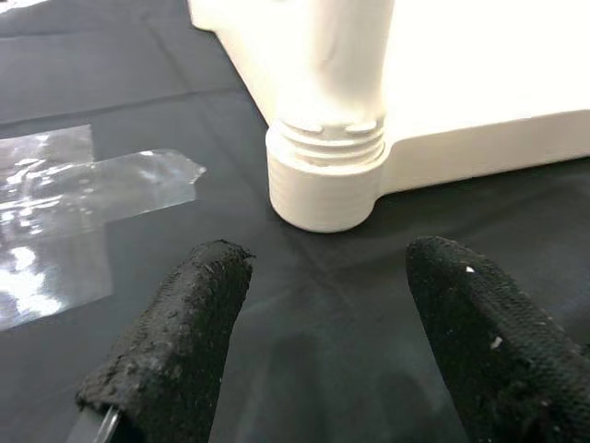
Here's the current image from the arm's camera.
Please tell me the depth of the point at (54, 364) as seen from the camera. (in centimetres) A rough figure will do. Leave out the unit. 13
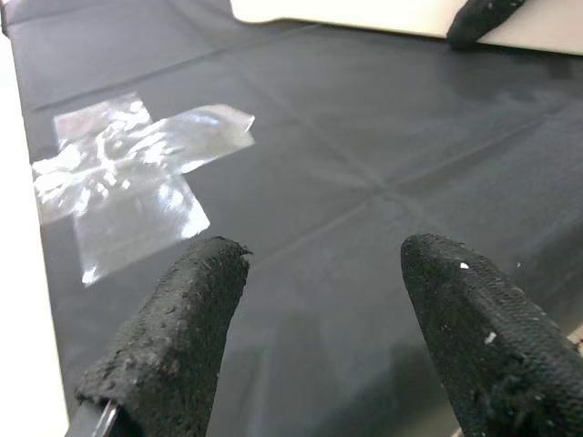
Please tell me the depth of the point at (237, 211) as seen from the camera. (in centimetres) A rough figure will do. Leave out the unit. 19
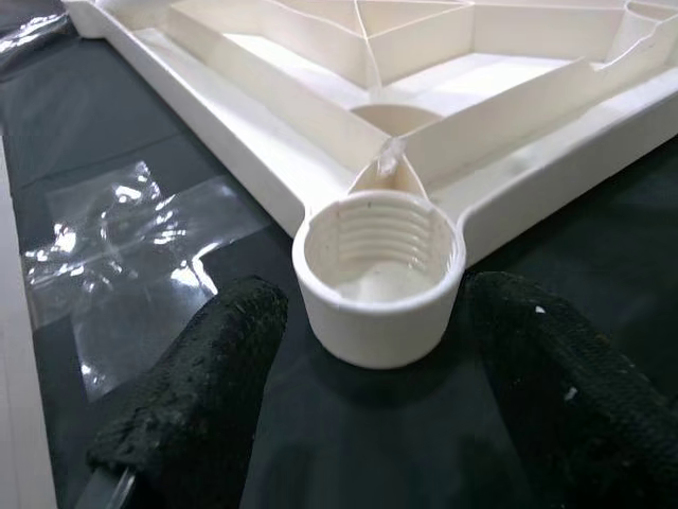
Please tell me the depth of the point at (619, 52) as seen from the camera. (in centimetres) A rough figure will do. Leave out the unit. 29
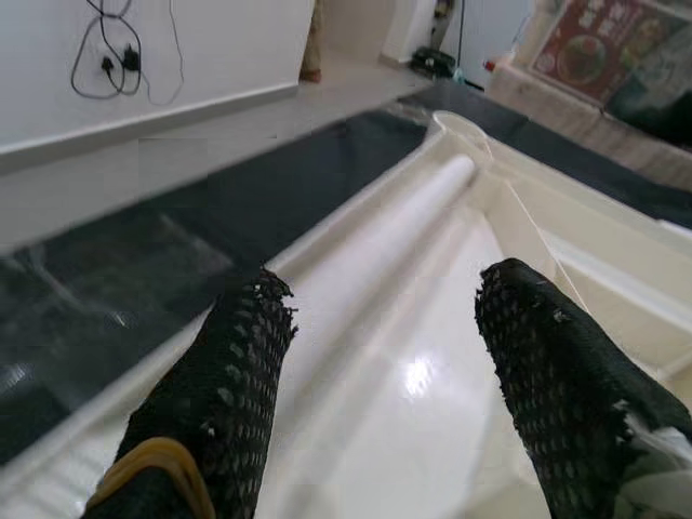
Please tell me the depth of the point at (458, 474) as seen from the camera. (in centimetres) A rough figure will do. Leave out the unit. 18
